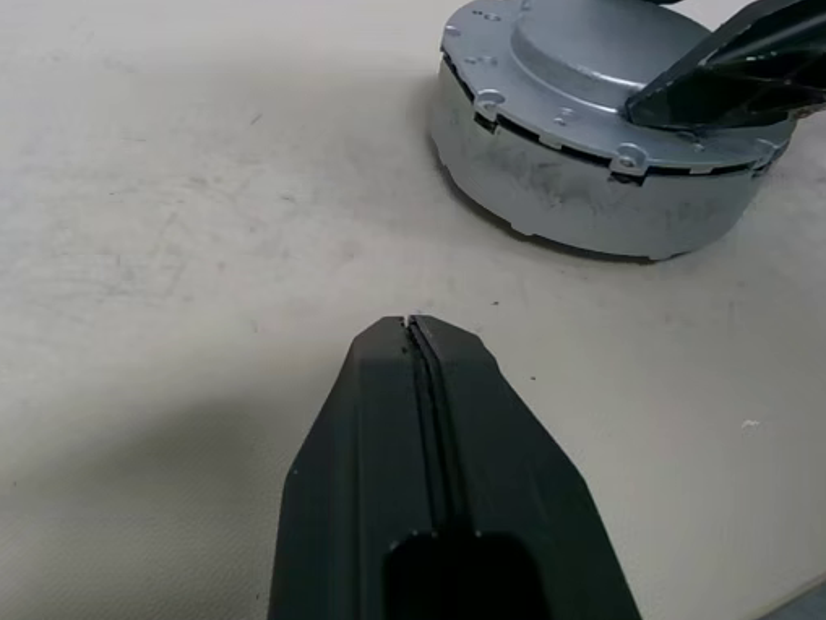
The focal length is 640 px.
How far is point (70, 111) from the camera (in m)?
0.193
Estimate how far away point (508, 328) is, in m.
0.146
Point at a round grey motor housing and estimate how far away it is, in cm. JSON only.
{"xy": [542, 65], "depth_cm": 15.5}
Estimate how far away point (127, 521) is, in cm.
10.8
